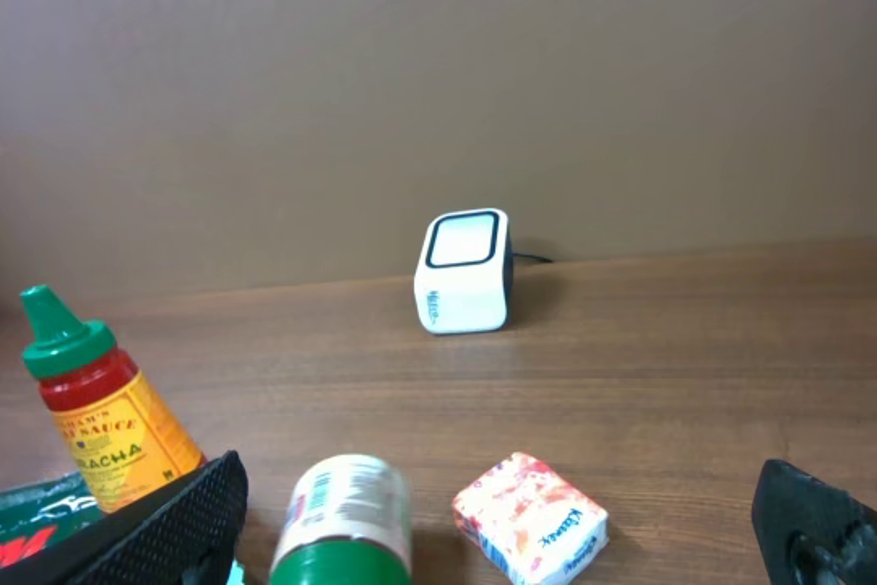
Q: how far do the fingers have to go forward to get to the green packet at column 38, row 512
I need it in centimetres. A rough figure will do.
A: The approach depth from the fingertips to the green packet at column 38, row 512 is about 19 cm.
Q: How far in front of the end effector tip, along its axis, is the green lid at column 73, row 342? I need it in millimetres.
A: The green lid at column 73, row 342 lies ahead of the gripper tips, along the gripper axis, by 168 mm.
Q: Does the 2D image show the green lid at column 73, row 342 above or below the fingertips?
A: In the 2D image, the green lid at column 73, row 342 is above the fingertips.
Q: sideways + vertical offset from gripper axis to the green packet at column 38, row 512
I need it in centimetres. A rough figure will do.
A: The in-plane displacement from the gripper axis to the green packet at column 38, row 512 amounts to 32 cm to the left and 22 cm down.
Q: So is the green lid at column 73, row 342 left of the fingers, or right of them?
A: In the photo, the green lid at column 73, row 342 is found to the left of the gripper.
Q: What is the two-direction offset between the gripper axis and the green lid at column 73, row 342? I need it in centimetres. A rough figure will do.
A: In the gripper's own frame, pointing the fingers straight at the green lid at column 73, row 342 calls for a shift of 23 cm to the left and 7 cm down.
